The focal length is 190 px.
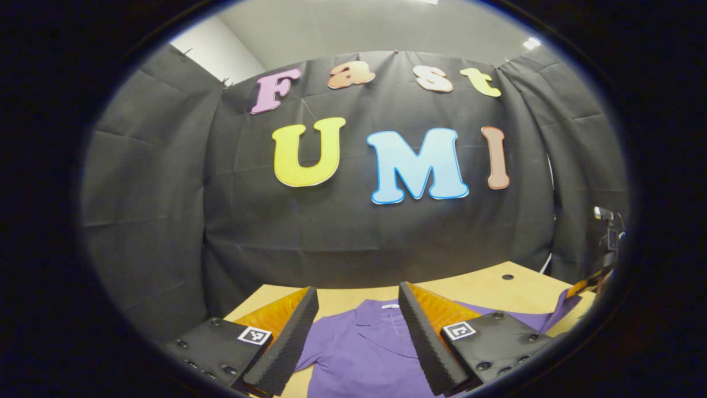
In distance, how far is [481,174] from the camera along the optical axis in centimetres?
66.9

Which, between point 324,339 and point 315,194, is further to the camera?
point 315,194

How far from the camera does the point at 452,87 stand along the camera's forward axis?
26.76 inches

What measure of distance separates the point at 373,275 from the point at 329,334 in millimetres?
388

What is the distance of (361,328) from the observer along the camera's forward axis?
39.9 centimetres

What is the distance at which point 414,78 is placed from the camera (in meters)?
0.73

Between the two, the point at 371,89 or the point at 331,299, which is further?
the point at 371,89

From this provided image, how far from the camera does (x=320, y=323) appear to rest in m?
0.42

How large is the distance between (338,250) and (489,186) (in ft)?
2.44

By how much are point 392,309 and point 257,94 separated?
148.4 cm

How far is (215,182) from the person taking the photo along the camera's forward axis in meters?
0.84

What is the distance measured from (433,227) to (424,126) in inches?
19.73

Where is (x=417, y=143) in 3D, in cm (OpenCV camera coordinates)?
(27.4, -27.0, 72.5)

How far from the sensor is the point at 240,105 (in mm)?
917

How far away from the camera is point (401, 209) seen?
0.71m

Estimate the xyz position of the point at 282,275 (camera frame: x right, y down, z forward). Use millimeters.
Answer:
(-336, 409, 763)

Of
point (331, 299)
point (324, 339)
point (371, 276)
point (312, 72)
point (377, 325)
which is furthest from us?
point (312, 72)

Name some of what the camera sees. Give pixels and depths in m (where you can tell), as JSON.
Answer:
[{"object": "light wooden table", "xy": [486, 288], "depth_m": 0.479}, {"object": "purple button-up garment", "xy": [365, 355]}]
